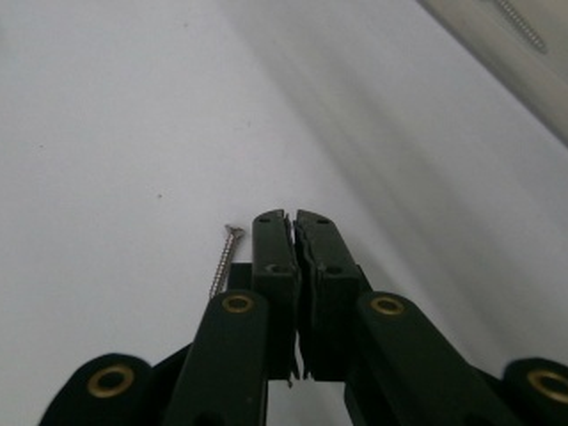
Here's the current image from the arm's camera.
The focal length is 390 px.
<question>So how far away from us is the point at (206,295) in this picture? Roughly is fine.</question>
<answer>12 cm</answer>
<question>So how far away from us is the point at (538,341) in this picture? Roughly is fine.</question>
<answer>11 cm</answer>
<question>So how far away from us is the point at (54,155) in this picture? Roughly is fine.</question>
<answer>13 cm</answer>
<question>So how far away from us is the point at (48,29) in this picture? Roughly is fine.</question>
<answer>15 cm</answer>
<question>So how far away from us is the point at (102,251) in this picture? Roughly is fine.</question>
<answer>12 cm</answer>
<question>So how far away from us is the point at (98,47) in this picture? Roughly is fine.</question>
<answer>15 cm</answer>
